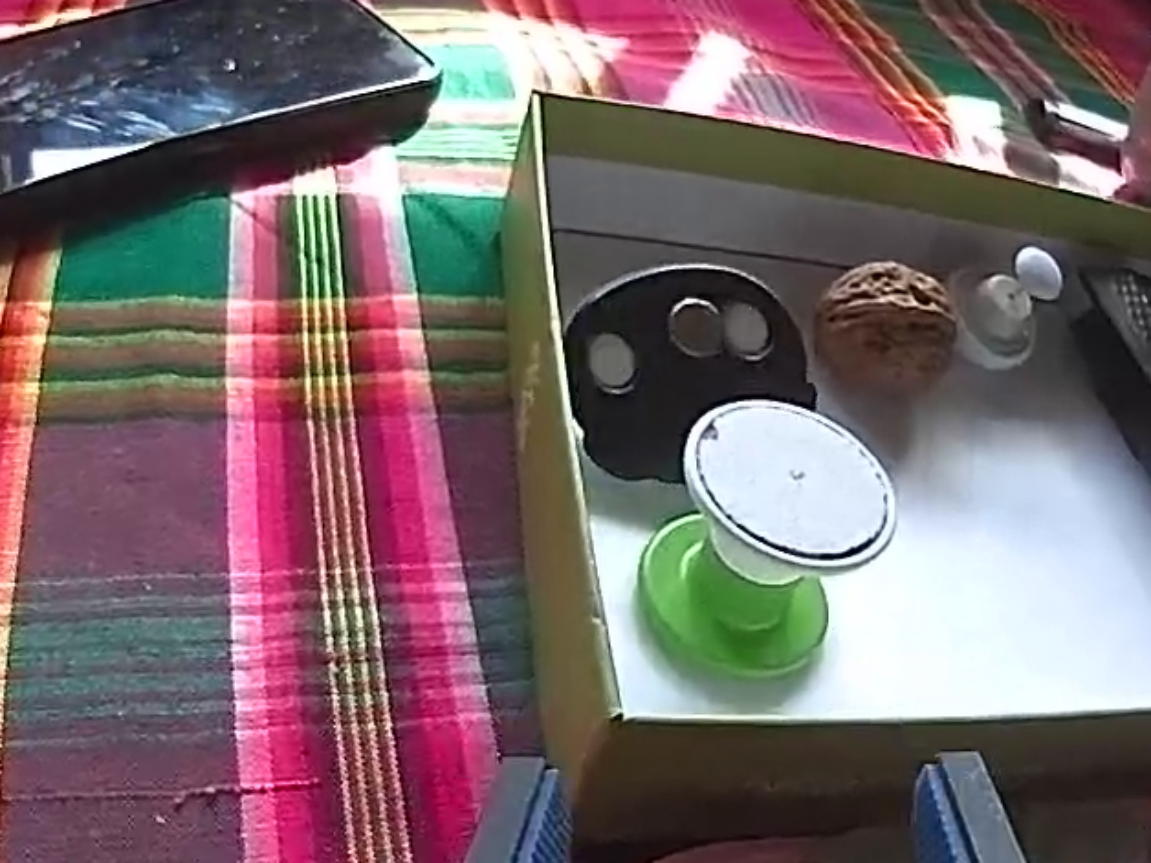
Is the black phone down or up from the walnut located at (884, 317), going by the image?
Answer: up
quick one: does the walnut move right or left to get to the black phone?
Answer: left
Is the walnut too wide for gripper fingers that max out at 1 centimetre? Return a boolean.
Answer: true
